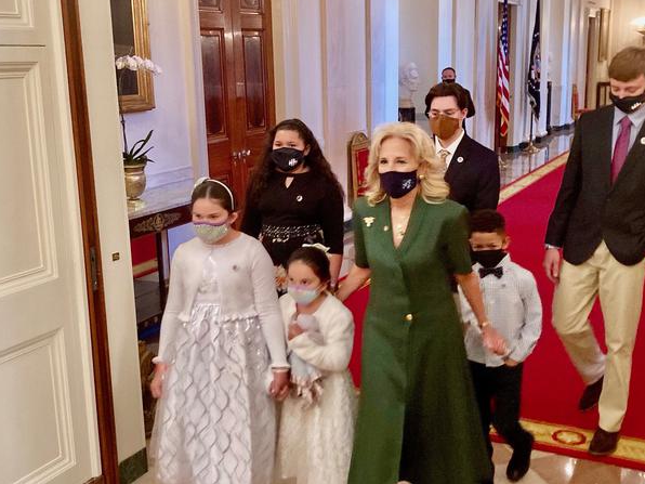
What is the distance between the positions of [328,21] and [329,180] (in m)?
4.68

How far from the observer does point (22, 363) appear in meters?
2.87

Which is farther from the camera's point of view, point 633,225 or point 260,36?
point 260,36

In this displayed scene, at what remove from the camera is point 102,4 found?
3.05m

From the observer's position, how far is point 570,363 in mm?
4583

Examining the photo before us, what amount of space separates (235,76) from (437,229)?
14.7 feet

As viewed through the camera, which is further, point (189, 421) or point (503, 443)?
point (503, 443)

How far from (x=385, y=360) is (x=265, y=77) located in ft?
16.0

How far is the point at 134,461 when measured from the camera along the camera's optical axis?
3418mm

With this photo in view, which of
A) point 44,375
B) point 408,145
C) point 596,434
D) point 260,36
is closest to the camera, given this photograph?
point 408,145

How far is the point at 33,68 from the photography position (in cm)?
282

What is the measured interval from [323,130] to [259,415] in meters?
5.27

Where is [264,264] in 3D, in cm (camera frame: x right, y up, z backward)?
(-20, -8, -278)

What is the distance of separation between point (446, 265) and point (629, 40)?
20.3 m

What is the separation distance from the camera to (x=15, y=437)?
9.40 ft

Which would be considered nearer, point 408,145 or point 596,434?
point 408,145

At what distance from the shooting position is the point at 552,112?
17886mm

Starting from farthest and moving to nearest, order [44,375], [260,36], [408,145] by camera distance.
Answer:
[260,36] > [44,375] > [408,145]

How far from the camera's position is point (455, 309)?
2669 mm

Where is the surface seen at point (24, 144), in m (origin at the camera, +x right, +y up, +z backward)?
(-1.03, 0.34, -2.81)

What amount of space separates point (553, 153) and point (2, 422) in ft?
41.1

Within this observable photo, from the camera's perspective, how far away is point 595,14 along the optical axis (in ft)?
66.2

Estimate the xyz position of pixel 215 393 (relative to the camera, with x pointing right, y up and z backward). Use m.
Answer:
(-0.37, -0.52, -2.78)
